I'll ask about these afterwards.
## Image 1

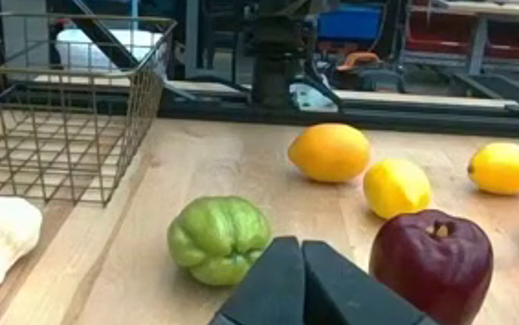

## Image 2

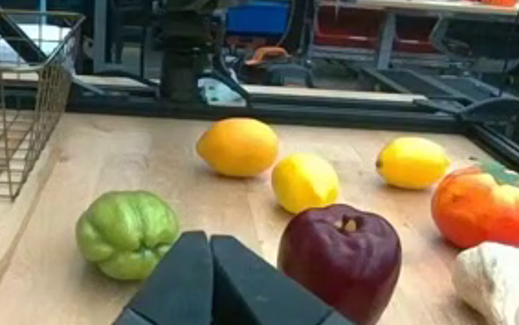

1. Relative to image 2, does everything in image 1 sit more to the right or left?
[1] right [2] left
[1] right
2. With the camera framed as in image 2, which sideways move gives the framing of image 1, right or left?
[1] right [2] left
[2] left
